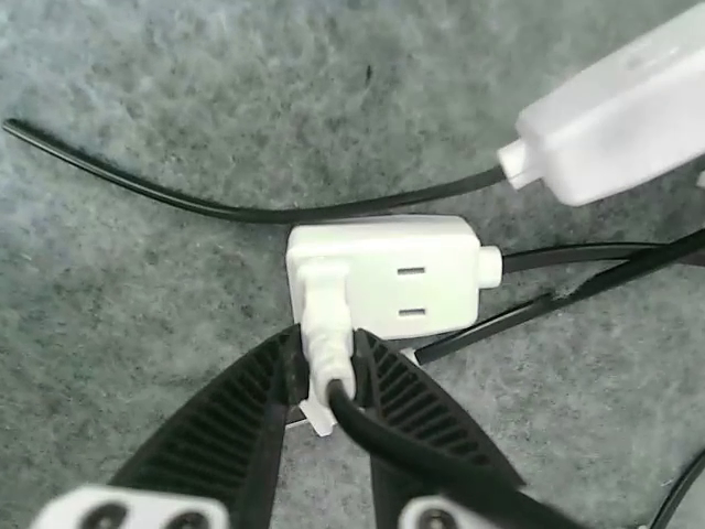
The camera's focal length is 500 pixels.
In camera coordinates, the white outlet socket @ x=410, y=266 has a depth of 0.127 metres.
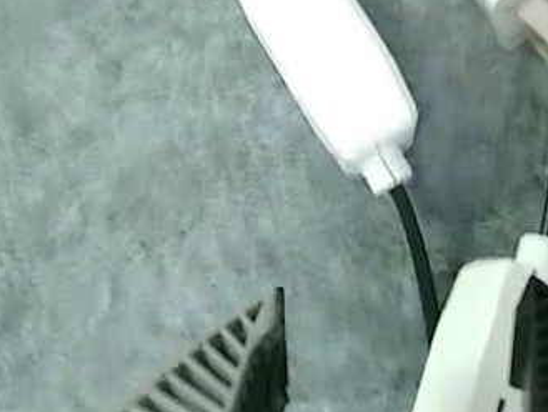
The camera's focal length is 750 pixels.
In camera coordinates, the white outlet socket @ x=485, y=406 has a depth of 0.136 metres.
